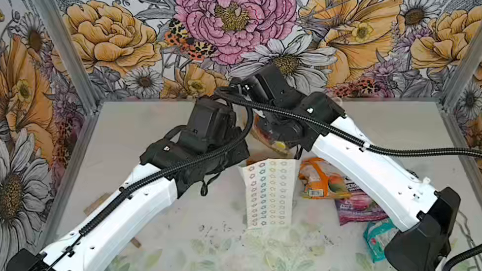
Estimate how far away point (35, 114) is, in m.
0.96
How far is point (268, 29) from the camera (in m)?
1.07
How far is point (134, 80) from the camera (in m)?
1.21
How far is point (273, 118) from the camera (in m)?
0.62
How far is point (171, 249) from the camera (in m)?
0.92
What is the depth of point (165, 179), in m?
0.52
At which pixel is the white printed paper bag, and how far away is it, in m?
(269, 183), 0.814 m
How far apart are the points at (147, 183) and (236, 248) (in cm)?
47.0
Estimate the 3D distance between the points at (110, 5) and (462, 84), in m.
1.08
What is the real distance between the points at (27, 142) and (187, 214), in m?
0.43
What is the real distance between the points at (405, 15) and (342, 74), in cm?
25.0
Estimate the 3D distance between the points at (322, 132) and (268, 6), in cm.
59.2
